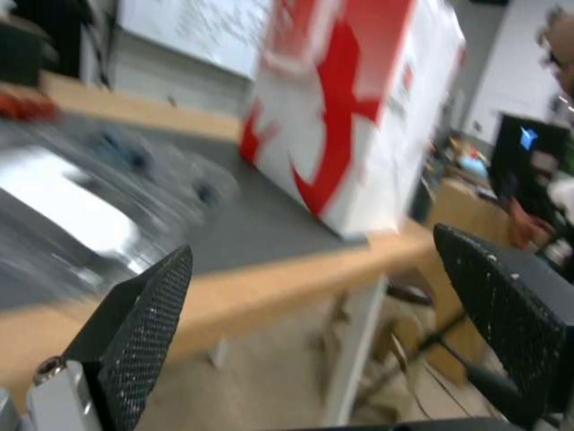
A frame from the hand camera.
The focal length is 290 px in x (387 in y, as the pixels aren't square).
What depth does the camera see the spot at pixel (306,105) at? Answer in cm. 44.3 cm
The spot at pixel (446,243) and the spot at pixel (196,43): which one is nearer to the camera? the spot at pixel (446,243)
From this vantage point, how far off is the spot at pixel (167,225)? Answer in cm. 28.8 cm
Which one is closer up, the spot at pixel (153,84) or the spot at pixel (161,202)? the spot at pixel (161,202)
